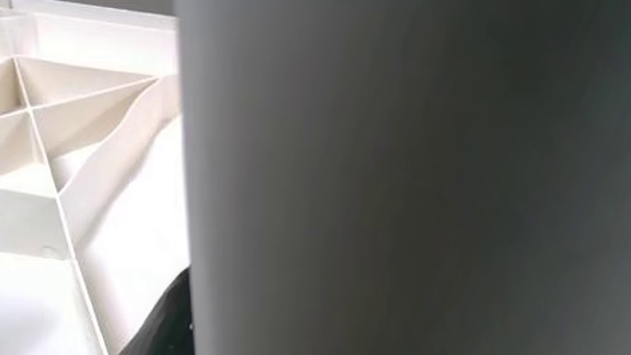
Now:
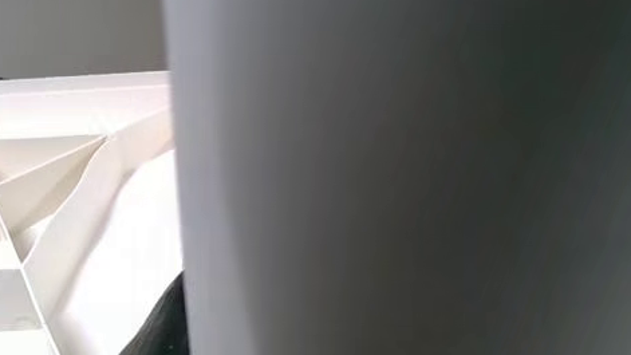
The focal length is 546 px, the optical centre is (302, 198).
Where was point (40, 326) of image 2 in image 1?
[68, 256]
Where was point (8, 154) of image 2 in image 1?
[53, 78]
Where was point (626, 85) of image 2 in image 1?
out of view
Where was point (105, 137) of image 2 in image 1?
[153, 79]
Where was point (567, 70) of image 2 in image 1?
out of view
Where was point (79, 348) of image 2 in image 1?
[105, 289]
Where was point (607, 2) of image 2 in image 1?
out of view
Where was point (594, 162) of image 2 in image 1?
out of view
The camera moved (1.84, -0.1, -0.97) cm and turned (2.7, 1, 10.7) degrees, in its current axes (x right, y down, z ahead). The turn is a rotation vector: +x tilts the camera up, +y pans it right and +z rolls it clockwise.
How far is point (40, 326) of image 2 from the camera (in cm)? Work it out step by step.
Same point in image 1: (68, 256)
Lens distortion: small
Without the rotation = (68, 256) rotated by (-2.7, -1, -10.7) degrees = (72, 327)
Shift in x = 72 − 40 = 32 px
Pixels from centre = 72 − 302 = -230 px
Depth = (focal length × move right − pixels from centre × move ahead) / shift = (546 × 1.84 − (-230) × (-0.97)) / 32 = (1004.64 − 223.1) / 32 = 781.54 / 32 = 24.4 cm
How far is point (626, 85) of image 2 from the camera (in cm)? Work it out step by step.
Same point in image 1: out of view, so can't triangulate
Depth by eye ≈ 5.1 cm
